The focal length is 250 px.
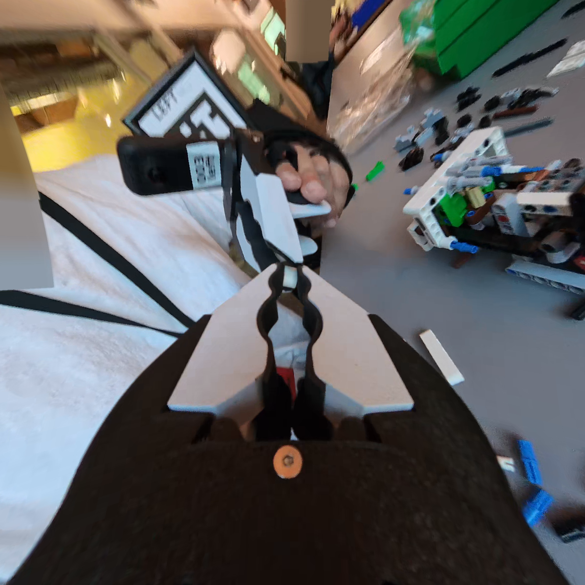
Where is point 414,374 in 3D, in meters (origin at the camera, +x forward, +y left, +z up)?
(0.072, -0.036, -0.024)

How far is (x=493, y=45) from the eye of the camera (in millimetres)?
324

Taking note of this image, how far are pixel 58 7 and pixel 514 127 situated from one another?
3.513m

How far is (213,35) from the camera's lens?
390.1cm

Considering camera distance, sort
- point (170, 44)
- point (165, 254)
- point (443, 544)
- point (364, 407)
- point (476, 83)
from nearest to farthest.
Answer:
1. point (443, 544)
2. point (364, 407)
3. point (165, 254)
4. point (476, 83)
5. point (170, 44)

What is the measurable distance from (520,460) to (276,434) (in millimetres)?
148

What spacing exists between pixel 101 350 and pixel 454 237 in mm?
302

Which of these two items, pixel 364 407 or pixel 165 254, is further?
pixel 165 254

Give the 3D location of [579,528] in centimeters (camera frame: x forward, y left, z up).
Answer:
(9.1, -10.6, -8.7)

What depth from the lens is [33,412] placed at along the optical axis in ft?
0.596

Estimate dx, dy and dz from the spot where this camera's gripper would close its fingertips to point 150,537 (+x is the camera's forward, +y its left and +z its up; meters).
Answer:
(-0.112, 0.023, -0.055)

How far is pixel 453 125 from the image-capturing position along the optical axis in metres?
0.305

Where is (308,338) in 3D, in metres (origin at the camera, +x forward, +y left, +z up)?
(0.367, -0.023, -0.068)

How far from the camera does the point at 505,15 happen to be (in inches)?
11.94

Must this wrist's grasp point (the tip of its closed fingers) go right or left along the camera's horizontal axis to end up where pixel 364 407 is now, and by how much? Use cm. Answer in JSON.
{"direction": "right", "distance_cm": 1.9}

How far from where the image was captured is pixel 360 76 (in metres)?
0.752

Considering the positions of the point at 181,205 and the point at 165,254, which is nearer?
the point at 165,254

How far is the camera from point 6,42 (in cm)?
173.6

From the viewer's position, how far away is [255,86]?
163.92 inches

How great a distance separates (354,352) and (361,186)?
373 mm

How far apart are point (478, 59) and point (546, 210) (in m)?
0.369

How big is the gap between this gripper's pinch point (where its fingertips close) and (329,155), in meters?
0.137

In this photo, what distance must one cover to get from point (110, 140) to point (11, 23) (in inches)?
43.81

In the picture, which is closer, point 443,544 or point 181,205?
point 443,544

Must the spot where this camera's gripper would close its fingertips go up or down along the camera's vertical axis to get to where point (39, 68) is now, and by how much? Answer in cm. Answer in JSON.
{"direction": "up", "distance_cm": 194.4}

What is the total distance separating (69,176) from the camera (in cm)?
28.1

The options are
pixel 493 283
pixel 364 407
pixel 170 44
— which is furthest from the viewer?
pixel 170 44
